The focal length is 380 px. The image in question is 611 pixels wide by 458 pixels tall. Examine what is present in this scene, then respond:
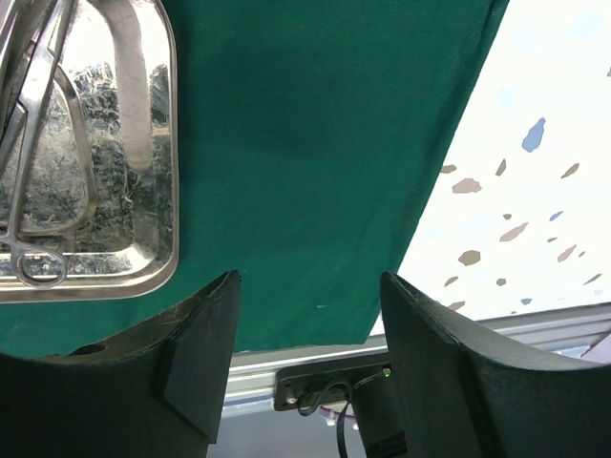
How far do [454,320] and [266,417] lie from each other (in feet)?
1.163

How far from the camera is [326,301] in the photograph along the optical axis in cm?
26.8

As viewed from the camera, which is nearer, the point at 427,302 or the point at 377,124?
the point at 427,302

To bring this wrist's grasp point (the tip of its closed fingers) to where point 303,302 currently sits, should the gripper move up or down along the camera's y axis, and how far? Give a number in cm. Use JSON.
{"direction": "down", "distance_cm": 3.0}

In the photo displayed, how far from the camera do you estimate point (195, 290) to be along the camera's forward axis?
0.748 feet

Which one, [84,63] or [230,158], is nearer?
[84,63]

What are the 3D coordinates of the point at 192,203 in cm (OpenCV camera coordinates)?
(-5.9, -1.5, 18.3)

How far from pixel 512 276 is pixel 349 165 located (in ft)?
0.662

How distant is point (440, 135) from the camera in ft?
0.622

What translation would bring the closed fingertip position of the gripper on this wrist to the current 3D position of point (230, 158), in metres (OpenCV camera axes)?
(-0.036, -0.052, 0.022)

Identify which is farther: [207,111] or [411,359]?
[207,111]

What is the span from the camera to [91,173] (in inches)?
6.28

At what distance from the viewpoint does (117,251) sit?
19.2 centimetres

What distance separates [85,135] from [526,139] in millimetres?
220

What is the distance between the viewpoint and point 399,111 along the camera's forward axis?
0.572ft

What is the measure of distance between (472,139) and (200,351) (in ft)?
0.574

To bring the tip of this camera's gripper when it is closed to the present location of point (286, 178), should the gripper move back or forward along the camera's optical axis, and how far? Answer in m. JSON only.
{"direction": "forward", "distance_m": 0.037}

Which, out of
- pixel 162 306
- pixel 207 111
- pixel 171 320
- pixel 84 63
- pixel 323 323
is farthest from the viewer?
pixel 323 323

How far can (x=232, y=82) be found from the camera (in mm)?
147

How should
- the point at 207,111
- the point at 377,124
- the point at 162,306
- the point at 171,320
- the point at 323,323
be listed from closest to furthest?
the point at 171,320, the point at 207,111, the point at 377,124, the point at 162,306, the point at 323,323

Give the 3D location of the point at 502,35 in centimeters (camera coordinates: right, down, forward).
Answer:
(8.3, -8.7, 16.3)

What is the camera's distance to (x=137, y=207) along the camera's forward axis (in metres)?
0.176

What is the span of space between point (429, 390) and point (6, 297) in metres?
0.208

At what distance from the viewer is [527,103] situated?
0.192 m

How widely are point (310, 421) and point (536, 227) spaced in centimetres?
30.9

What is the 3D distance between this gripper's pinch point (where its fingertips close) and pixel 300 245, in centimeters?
7.4

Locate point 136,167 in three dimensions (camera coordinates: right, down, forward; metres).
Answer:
(-0.076, -0.029, 0.162)
